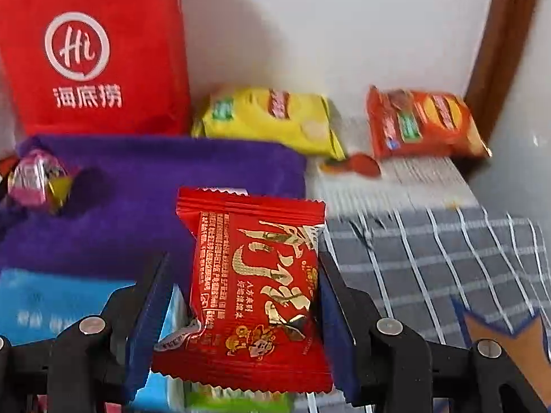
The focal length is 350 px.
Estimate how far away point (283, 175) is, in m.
0.366
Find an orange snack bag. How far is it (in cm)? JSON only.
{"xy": [408, 123], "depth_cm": 44.0}
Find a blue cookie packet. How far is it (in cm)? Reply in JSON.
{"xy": [30, 307], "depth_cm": 20.3}
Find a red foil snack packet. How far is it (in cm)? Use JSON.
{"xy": [251, 335], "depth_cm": 8.9}
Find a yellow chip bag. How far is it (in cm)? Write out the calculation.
Location: (295, 120)
Edge pixels: (207, 109), (332, 128)
Size in pixels = sqrt((332 - 207)^2 + (128 - 109)^2) = 126 px
Real size: about 16.2 cm
Depth = focal length * real size / size in pixels = 350 * 16.2 / 126 = 45.0 cm
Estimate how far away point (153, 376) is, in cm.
18.0
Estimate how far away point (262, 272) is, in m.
0.099
